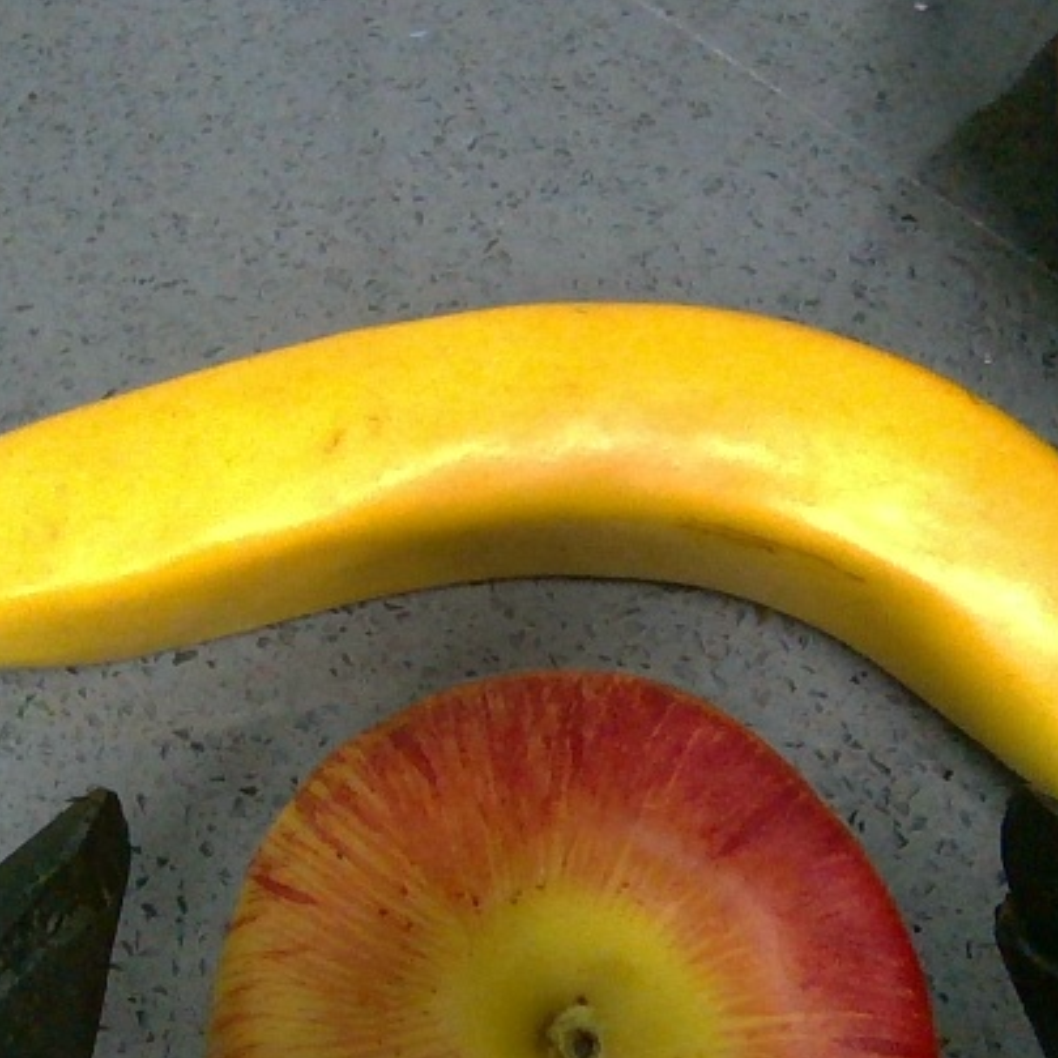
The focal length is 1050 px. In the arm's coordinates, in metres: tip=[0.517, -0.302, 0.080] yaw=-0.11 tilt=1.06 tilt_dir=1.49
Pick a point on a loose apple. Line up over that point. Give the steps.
Loose apple: pixel (662, 837)
Going straight down, the gripper lands at: (542, 807)
Gap right in the image ≈ 0.009 m
Gap up in the image ≈ -0.008 m
Image right, in the arm's axes = (cos(yaw), sin(yaw)) = (cos(-0.11), sin(-0.11)) = (0.994, -0.110)
Image up, in the arm's axes = (-sin(yaw), cos(yaw)) = (0.110, 0.994)
Move = gap right · image right + gap up · image up = 0.009 · (0.994, -0.110) + (-0.008) · (0.110, 0.994) = (0.008, -0.009) m
Target = tip + move = (0.517, -0.302) + (0.008, -0.009) = (0.525, -0.311) m
Length of the move = √(0.008² + (-0.009)²) = 0.012 m
Already lined up (within 0.02 m)? 0.012 < 0.02, so yes
